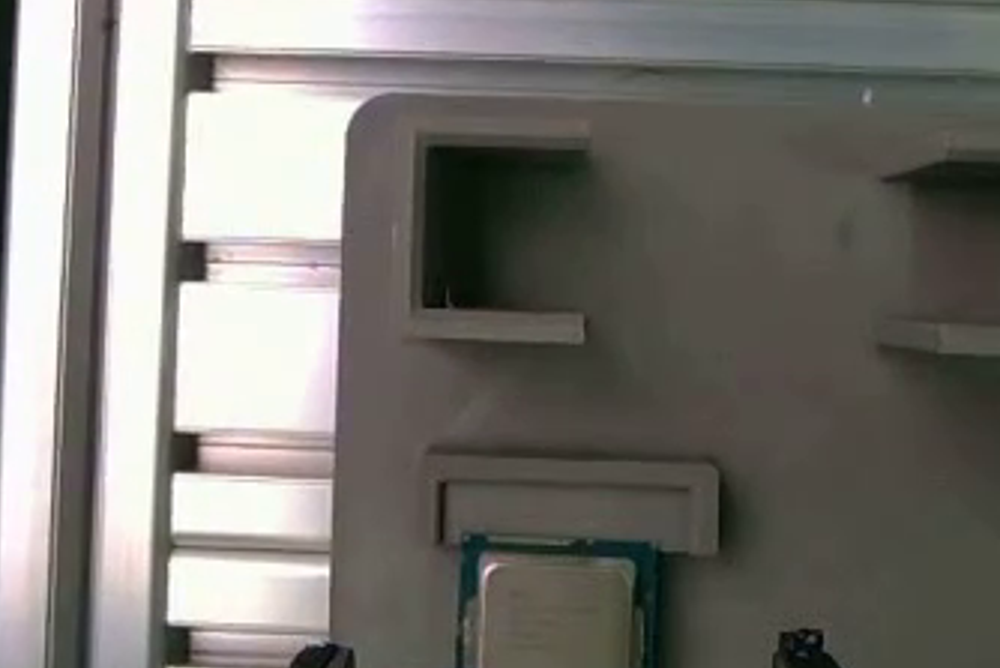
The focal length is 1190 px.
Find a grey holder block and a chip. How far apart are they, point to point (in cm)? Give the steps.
Grey holder block: pixel (534, 495), depth ≈ 23.0 cm
Chip: pixel (552, 615), depth ≈ 22.3 cm
Offset in the image plane ≈ 2.2 cm
Depth offset = 23.0 − 22.3 = 0.7 cm
Straight-line distance = √(offset in the image plane² + depth offset²) = √(2.2² + 0.7²) = 2.3 cm
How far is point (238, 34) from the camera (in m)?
0.251
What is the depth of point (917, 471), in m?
0.237
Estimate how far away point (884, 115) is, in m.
0.241
